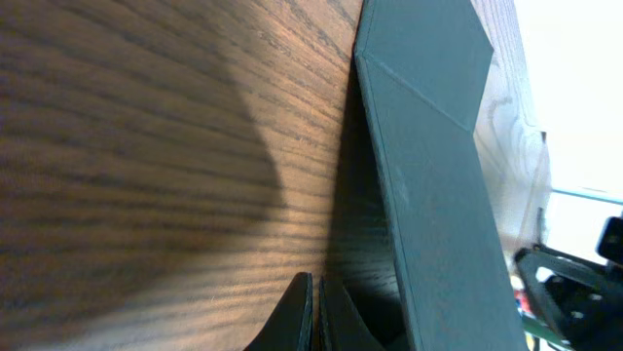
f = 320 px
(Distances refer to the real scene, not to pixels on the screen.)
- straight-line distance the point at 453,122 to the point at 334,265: 14.7 centimetres
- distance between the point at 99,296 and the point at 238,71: 6.8 centimetres
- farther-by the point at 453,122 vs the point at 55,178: 16.8 centimetres
